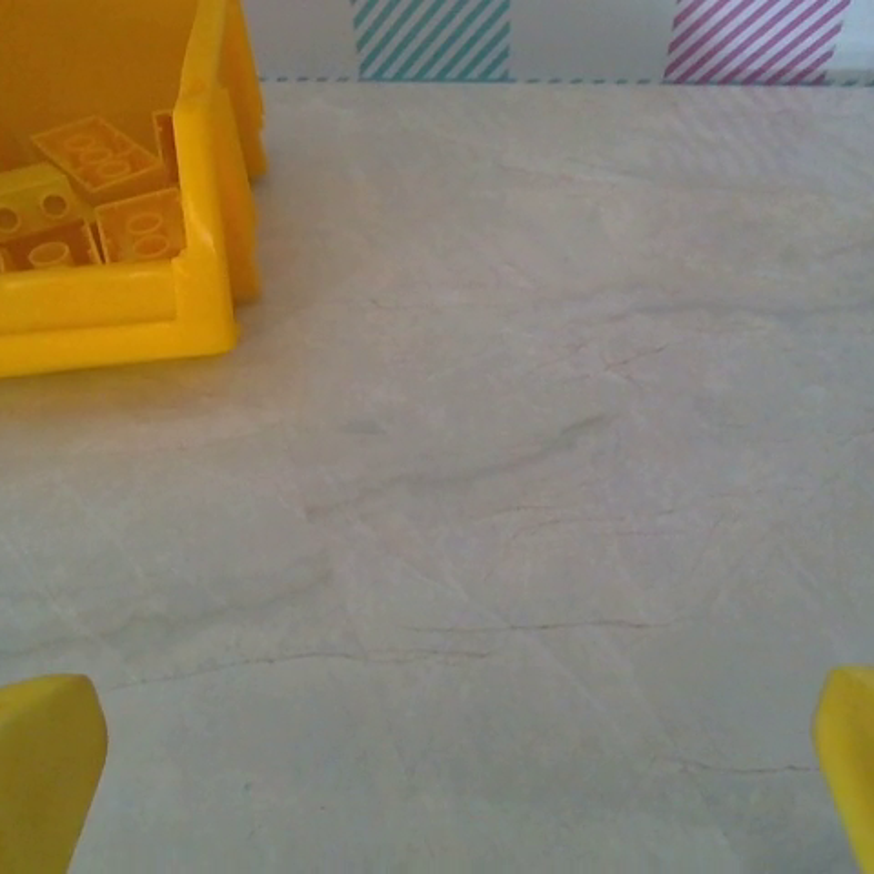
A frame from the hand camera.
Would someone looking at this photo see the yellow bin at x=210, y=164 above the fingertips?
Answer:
Yes.
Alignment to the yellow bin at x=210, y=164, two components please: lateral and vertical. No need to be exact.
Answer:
70 millimeters to the left, then 53 millimeters up.
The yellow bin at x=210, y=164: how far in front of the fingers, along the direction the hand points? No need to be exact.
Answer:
Approx. 149 millimeters.
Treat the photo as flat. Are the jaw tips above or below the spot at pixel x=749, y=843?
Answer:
Above.
